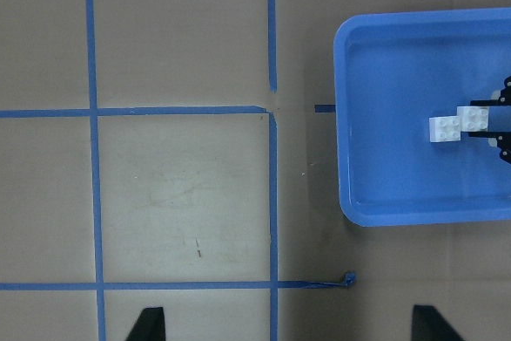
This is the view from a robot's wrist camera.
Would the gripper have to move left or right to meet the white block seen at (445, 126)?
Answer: Right.
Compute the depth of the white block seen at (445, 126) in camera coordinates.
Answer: About 51.7 centimetres.
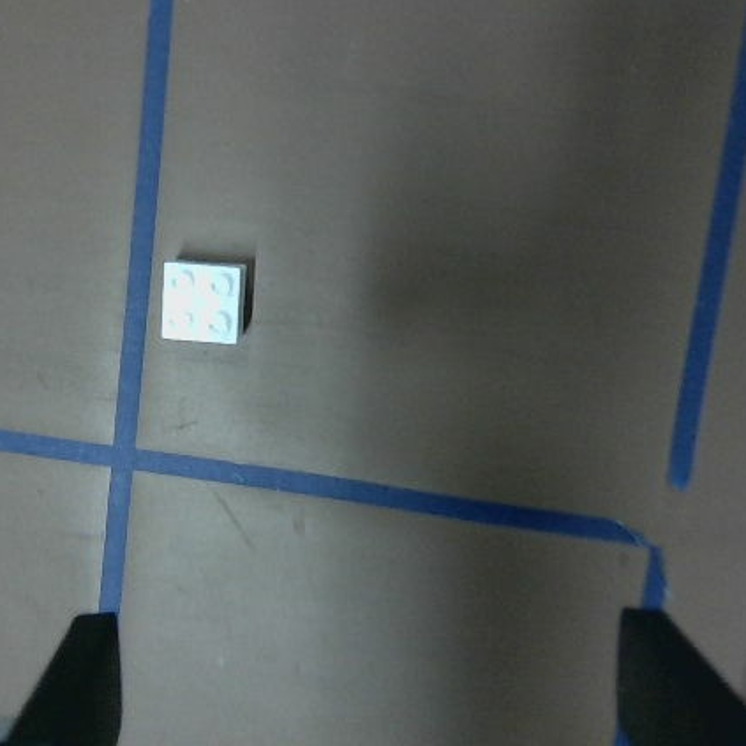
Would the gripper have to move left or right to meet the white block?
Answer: Left.
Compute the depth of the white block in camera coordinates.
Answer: About 33.9 centimetres.
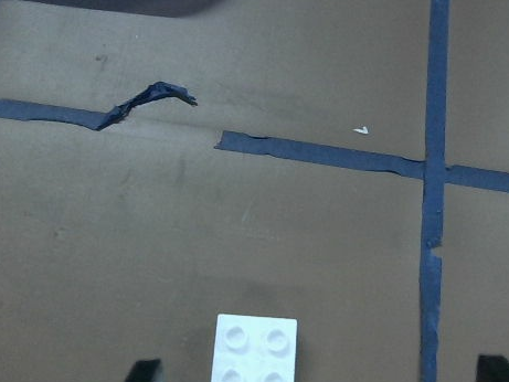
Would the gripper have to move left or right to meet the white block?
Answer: Left.
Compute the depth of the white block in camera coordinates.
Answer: About 20.1 centimetres.
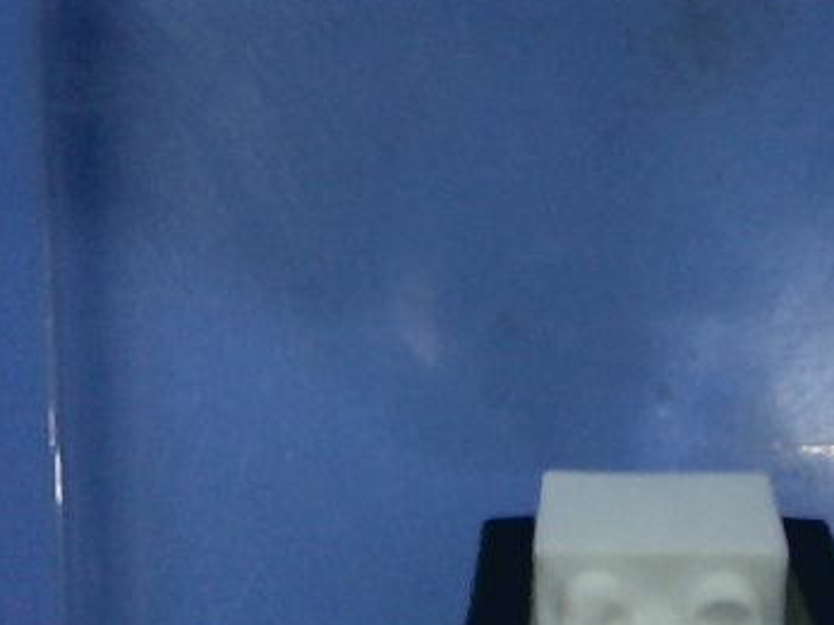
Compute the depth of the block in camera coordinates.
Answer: About 13.5 centimetres.
